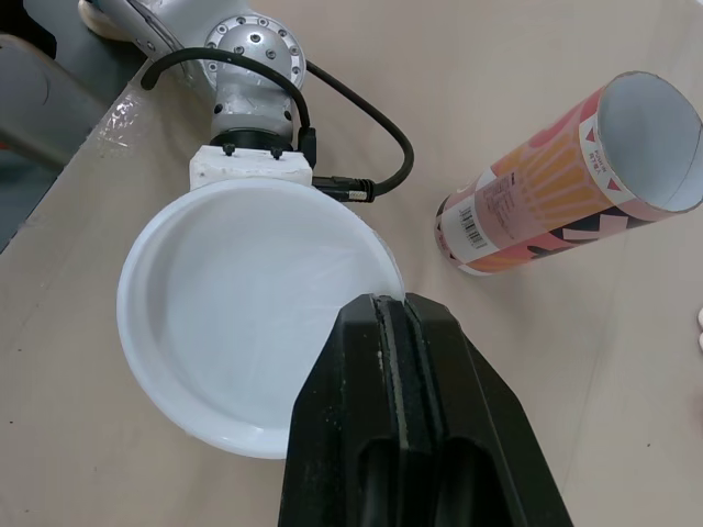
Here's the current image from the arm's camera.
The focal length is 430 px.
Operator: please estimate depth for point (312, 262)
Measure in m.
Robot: 0.111
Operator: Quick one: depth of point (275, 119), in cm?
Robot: 22.9
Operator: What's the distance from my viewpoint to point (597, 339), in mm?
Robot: 347
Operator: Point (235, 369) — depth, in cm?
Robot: 11.1
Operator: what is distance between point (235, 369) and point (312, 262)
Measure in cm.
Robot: 3.4
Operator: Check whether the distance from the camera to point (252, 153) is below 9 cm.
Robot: nope
